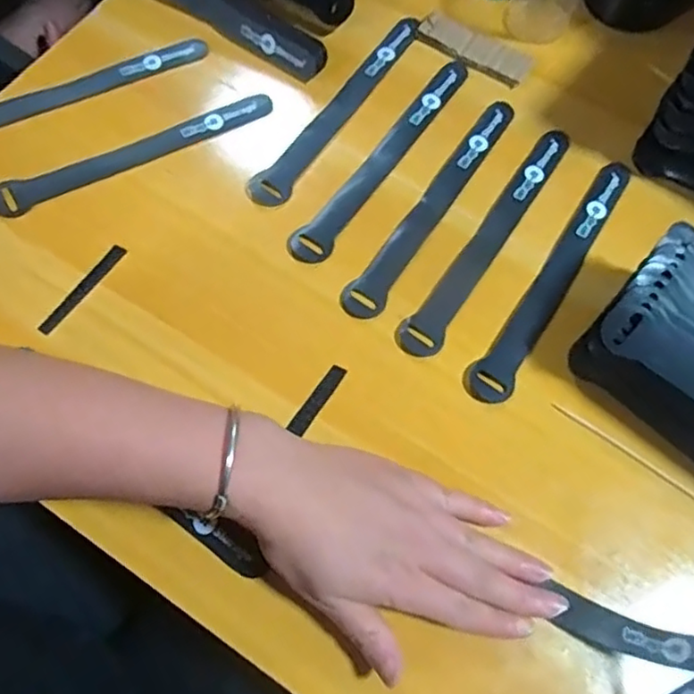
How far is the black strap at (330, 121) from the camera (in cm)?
44.5
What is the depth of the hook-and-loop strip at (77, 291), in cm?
39.0
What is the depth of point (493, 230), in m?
0.404
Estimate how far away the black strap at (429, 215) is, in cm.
41.5
